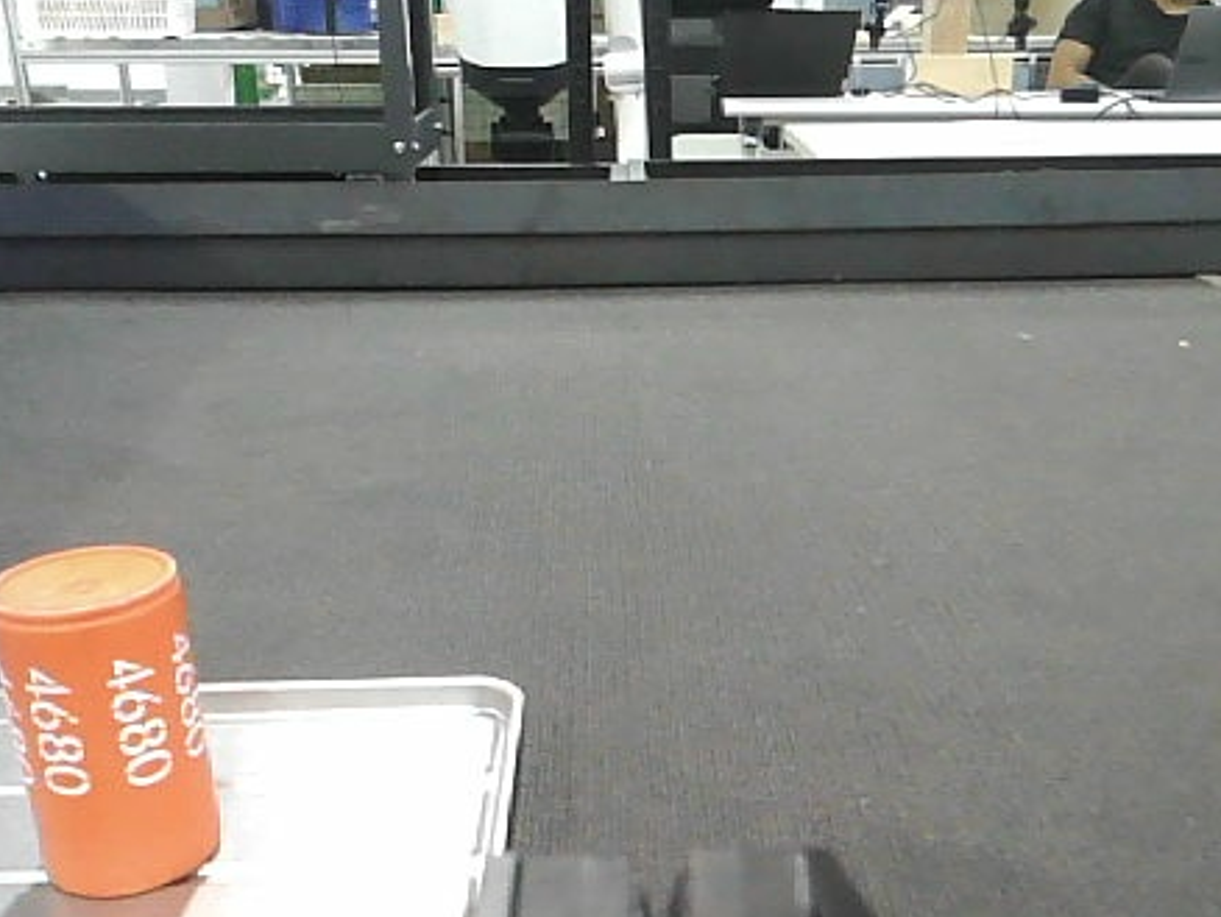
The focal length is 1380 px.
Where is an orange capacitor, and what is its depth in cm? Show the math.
Position in the image: (90, 631)
Endpoints: (73, 551), (147, 891)
Apparent span = √((147 − 73)² + (891 − 551)²) = 348 px
True span ≈ 9.1 cm
Distance from the camera = focal length × true span ÷ apparent span = 1380 × 9.1 ÷ 348 = 36.1 cm
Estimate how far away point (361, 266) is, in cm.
105.7
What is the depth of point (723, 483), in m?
0.653
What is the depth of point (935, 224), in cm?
105.2
